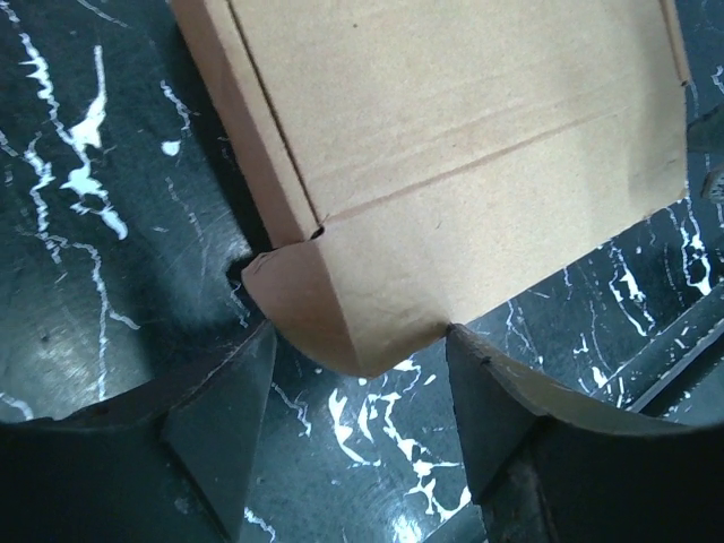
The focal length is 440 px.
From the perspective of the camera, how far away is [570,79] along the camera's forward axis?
16.1 centimetres

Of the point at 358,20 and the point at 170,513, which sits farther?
the point at 358,20

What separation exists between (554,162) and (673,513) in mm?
138

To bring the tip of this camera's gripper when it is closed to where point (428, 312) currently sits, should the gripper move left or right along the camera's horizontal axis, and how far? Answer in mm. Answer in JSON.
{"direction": "right", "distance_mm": 23}

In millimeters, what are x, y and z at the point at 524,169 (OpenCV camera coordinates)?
(56, -37, 153)

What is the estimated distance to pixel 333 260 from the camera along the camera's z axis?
0.13 m

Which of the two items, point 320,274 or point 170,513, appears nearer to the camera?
point 170,513

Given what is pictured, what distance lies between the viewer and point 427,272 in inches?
5.54

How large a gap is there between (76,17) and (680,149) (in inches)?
9.54

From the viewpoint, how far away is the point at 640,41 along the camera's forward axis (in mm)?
174

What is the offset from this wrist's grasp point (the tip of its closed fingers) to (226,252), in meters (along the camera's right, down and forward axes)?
(-0.049, -0.028, 0.015)

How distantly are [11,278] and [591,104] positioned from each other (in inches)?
8.28

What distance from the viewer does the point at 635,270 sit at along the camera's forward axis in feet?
0.82

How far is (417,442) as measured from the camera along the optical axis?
0.20 m

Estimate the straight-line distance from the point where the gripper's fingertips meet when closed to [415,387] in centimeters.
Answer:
6.1

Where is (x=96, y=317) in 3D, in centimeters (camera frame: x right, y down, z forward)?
(-9.1, 1.4, 14.8)

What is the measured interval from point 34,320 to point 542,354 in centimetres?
21.7

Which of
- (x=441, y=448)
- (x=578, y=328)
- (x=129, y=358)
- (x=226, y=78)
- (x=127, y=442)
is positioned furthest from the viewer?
(x=578, y=328)

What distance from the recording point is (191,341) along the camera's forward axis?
0.526 ft

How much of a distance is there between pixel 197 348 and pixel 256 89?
0.307 ft

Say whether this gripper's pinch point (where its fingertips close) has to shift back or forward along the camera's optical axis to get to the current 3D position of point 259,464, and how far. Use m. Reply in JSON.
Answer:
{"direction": "forward", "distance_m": 0.021}

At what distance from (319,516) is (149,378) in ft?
0.29

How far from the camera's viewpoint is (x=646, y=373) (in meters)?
0.28

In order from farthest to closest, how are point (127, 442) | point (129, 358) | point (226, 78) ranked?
point (129, 358), point (226, 78), point (127, 442)

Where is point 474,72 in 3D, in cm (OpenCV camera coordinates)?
(3.7, -6.7, 14.6)

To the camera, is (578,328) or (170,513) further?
(578,328)

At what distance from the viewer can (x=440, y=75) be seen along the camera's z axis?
14.1 cm
